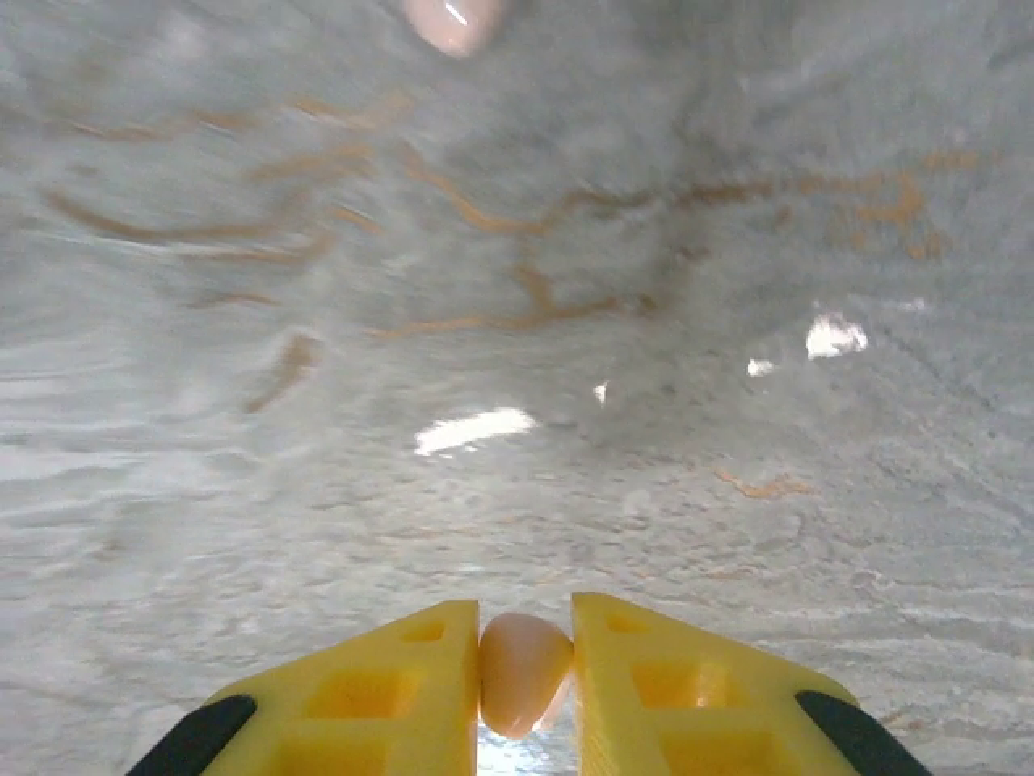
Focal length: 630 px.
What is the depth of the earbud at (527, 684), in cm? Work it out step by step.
Actual size ~ 1.6 cm
Edges: (527, 615), (527, 733)
Size in the image = 733 - 615 = 118 px
Distance from the camera = focal length * actual size / size in the image = 630 * 1.6 / 118 = 8.5 cm
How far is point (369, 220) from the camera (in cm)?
9.9
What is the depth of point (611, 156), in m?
0.087
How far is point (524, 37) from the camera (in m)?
0.082
